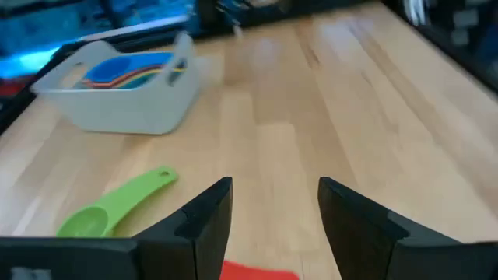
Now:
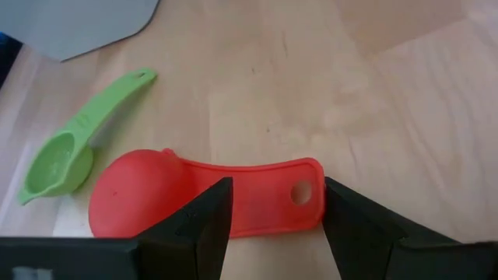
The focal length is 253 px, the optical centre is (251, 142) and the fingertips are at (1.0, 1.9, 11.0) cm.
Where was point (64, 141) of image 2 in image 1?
[98, 214]
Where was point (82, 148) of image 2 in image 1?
[115, 225]
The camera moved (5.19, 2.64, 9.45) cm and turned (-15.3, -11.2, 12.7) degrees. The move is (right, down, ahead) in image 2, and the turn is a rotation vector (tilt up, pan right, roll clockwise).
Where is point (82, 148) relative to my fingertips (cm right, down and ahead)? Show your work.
Same point in image 1: (115, 225)
Lens distortion: small
Corrected for the turn = (115, 225) rotated by (15.3, 11.2, -12.7) degrees = (190, 171)
Disparity in x = 190 - 82 = 108 px
Pixels from centre = 190 - 251 = -61 px
Depth = (focal length * move right - pixels from centre * move ahead) / disparity = (253 * 5.19 - (-61) * 9.45) / 108 = (1313.07 - (-576.45)) / 108 = 1889.52 / 108 = 17.5 cm
Right of the camera = (x - centre x) * depth / focal length = (82 - 251) * 17.5 / 253 = -11.7 cm
Down from the camera = (y - centre y) * depth / focal length = (148 - 142) * 17.5 / 253 = 0.4 cm
Offset = (right, down, depth) - fingertips = (-11.7, 0.4, 17.5) - (1.0, 1.9, 11.0) = (-12.7, -1.5, 6.5) cm
Would closing now pinch that exact spot? no
